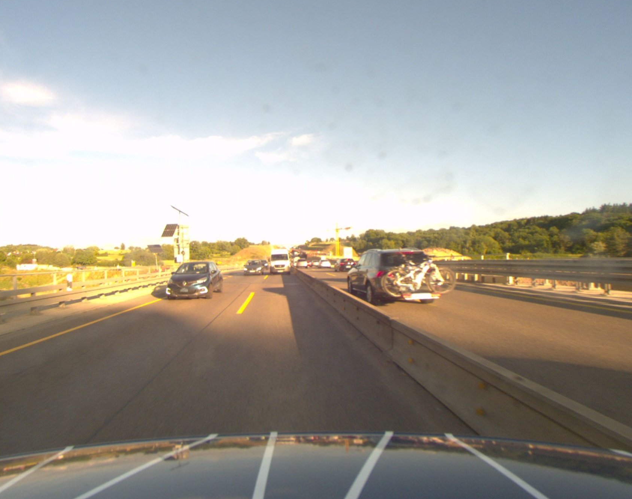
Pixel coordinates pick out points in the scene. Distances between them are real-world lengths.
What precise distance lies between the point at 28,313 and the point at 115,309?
2999 millimetres

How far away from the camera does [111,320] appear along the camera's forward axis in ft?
30.9

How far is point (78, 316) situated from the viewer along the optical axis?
9.89 m

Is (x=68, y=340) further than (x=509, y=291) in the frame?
No

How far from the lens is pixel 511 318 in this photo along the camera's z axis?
908 cm

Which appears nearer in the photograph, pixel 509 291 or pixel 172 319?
pixel 172 319

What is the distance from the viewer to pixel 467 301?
7976 mm

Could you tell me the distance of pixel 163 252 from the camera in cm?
2897

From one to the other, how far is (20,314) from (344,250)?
47341mm

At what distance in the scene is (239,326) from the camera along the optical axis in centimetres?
828

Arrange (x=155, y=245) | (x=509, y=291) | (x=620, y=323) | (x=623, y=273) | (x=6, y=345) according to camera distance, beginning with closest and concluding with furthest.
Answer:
(x=6, y=345)
(x=620, y=323)
(x=623, y=273)
(x=509, y=291)
(x=155, y=245)

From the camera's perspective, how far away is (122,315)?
10.2 m

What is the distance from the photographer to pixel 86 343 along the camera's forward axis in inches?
263

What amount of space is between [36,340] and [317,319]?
675 cm

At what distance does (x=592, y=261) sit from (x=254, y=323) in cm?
1222

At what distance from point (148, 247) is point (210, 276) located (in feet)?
62.5

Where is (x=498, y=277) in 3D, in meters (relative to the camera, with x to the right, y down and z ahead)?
(8.00, 1.28, 16.49)

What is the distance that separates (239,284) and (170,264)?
32.8 feet

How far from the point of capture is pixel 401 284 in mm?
8346

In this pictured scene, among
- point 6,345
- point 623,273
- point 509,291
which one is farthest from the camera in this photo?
point 509,291

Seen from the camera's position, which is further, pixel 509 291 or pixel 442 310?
pixel 509 291

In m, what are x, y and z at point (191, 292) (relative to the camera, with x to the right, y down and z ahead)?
(-4.82, 1.62, 12.42)

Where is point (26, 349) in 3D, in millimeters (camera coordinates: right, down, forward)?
(-5922, 2038, 6169)
